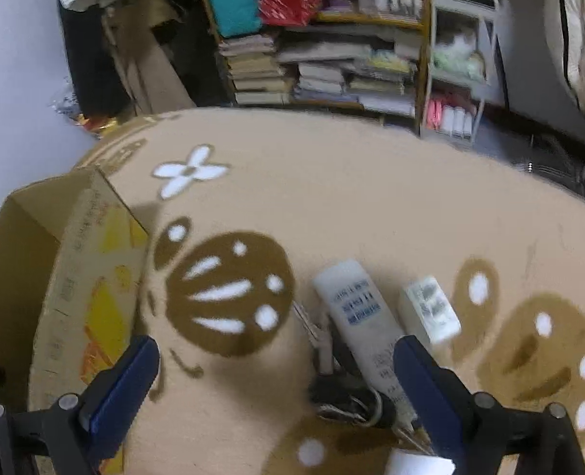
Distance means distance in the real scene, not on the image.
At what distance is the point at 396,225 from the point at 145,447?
293 millimetres

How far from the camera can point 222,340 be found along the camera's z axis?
0.222 meters

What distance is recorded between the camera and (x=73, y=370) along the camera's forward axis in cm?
14.7

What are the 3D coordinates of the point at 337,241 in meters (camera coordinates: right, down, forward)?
(0.039, 0.004, 0.260)

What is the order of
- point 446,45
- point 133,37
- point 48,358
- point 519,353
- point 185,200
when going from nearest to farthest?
point 48,358
point 519,353
point 185,200
point 446,45
point 133,37

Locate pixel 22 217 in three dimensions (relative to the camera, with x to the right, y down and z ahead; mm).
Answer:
(-292, -28, 225)

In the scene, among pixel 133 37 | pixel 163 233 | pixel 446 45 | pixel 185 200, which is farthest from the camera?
pixel 133 37

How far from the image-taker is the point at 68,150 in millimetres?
950

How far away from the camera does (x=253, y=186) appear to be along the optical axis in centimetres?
30.9

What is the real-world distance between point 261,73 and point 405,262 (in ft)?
3.003

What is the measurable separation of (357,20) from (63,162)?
1217 millimetres

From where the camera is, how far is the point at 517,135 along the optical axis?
0.931 metres

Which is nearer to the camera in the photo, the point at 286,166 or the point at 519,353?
the point at 519,353

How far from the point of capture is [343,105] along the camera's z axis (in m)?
0.952

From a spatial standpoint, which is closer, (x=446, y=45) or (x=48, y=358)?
(x=48, y=358)

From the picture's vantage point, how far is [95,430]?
51mm

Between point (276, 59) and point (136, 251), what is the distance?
867 mm

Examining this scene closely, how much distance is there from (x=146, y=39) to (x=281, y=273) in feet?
3.281

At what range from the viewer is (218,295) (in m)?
0.242

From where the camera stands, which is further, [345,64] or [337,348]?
[345,64]

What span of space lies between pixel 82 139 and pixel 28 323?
3.674 ft

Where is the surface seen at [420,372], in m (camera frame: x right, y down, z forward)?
(0.041, 0.042, 0.081)

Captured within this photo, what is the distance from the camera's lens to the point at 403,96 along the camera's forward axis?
2.895ft
